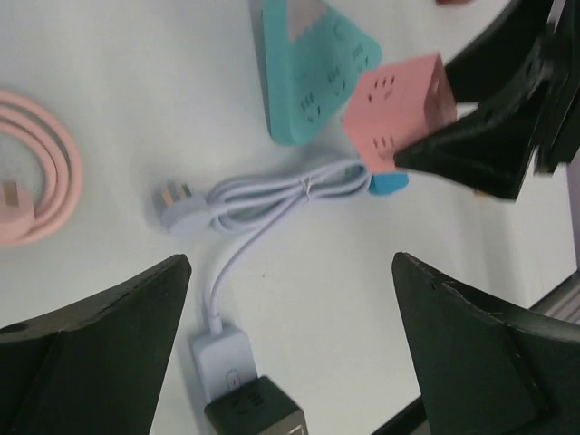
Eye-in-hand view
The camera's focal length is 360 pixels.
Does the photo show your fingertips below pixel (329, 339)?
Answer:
no
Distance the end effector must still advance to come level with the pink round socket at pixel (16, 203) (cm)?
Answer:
6.8 cm
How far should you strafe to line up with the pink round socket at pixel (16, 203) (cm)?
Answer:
17.2 cm left
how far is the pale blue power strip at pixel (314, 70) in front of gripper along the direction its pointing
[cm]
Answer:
22.6 cm
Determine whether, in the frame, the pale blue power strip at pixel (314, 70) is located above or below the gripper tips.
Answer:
above
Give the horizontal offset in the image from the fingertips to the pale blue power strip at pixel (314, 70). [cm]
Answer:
2.2 cm right
